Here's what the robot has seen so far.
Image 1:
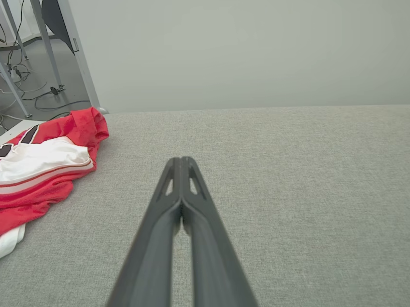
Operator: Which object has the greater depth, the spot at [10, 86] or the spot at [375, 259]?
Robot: spot at [10, 86]
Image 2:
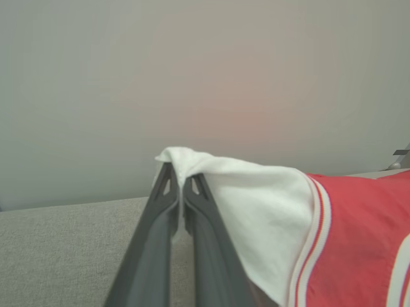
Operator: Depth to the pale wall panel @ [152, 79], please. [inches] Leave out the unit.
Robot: 17.0
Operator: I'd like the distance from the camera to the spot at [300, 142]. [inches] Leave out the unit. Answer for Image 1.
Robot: 14.3
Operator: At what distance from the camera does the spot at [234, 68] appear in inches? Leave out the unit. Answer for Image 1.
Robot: 25.0
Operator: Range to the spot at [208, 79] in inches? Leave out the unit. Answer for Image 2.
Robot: 18.3
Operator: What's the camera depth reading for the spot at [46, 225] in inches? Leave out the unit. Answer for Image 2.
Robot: 10.5
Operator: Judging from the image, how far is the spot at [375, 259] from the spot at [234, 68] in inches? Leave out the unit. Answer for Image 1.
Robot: 20.6
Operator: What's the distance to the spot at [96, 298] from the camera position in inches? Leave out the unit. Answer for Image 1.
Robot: 7.8
